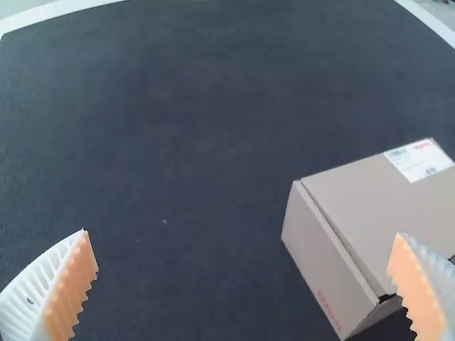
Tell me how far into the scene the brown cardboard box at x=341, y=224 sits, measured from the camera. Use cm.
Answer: 28.7 centimetres from the camera.
